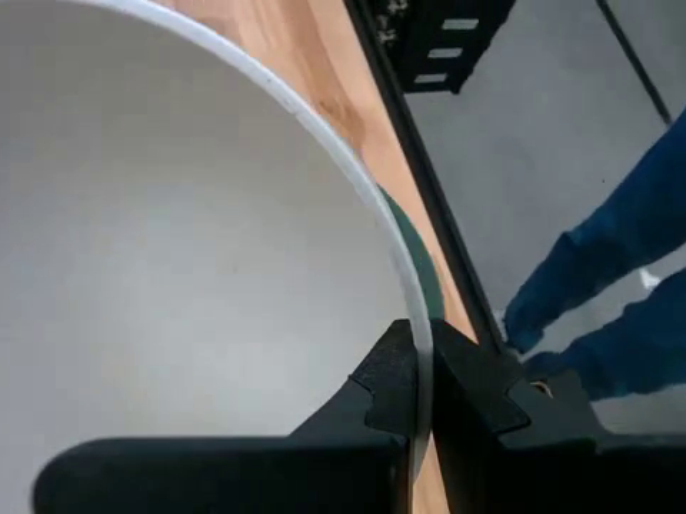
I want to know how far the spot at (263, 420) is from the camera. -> Maybe 13.6cm.
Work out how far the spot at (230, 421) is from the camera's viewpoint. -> It's roughly 14.0cm from the lens.
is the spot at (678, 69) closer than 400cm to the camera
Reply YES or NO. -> YES.
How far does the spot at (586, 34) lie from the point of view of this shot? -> 201.1cm, roughly.
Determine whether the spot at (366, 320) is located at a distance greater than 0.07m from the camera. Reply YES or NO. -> YES.
